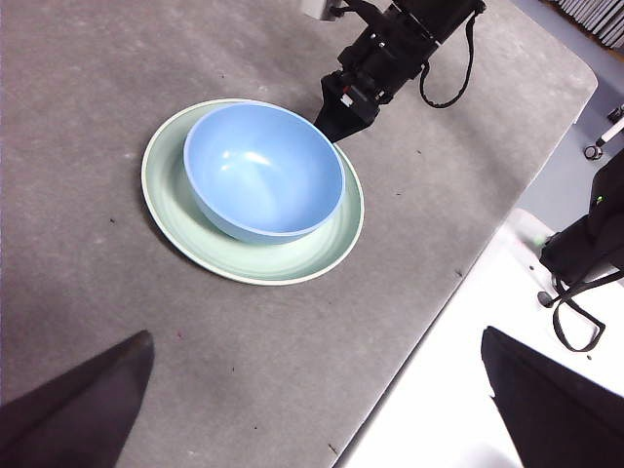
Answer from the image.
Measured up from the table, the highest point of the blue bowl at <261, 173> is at 5.5 cm.
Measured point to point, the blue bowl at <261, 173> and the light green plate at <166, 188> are 9.2 cm apart.
